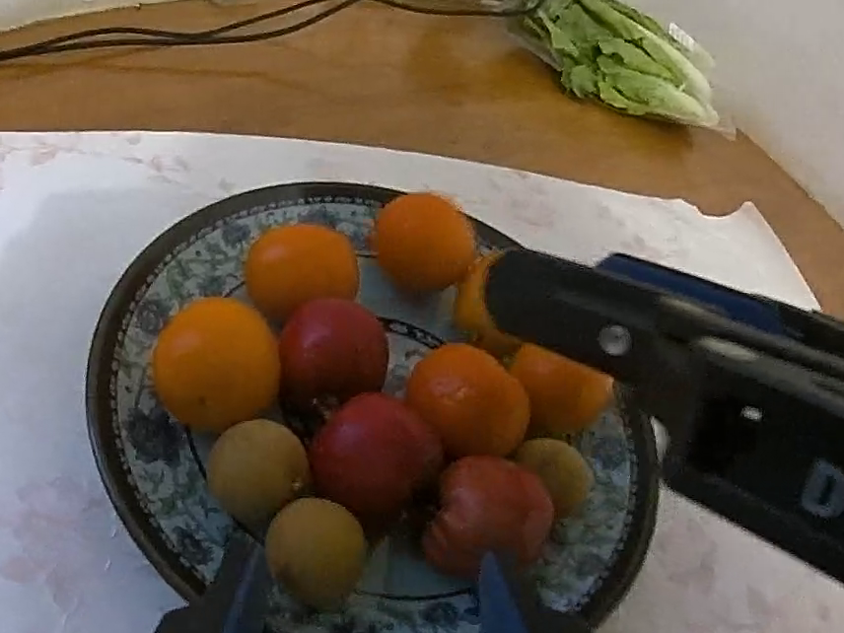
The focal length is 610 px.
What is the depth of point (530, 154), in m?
0.338
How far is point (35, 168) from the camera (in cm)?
21.8
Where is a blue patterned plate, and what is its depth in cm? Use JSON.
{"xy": [407, 631], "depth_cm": 14.2}
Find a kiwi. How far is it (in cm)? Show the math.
Pixel: (315, 546)
Edges: (269, 527), (360, 573)
Span in the image = √((360 − 269)² + (573 − 527)²) = 102 px
True span ≈ 2.3 cm
Depth = focal length × true span / span in the image = 610 × 2.3 / 102 = 13.8 cm
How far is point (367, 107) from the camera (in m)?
0.320
